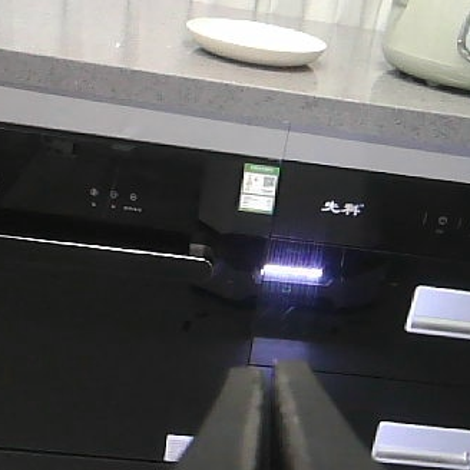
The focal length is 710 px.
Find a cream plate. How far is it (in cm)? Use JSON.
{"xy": [258, 48], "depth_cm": 90.2}
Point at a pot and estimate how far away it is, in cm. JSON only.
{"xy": [469, 37], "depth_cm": 90.9}
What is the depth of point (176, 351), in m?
0.992
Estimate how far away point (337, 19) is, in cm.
142.0
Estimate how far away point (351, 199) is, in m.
0.910
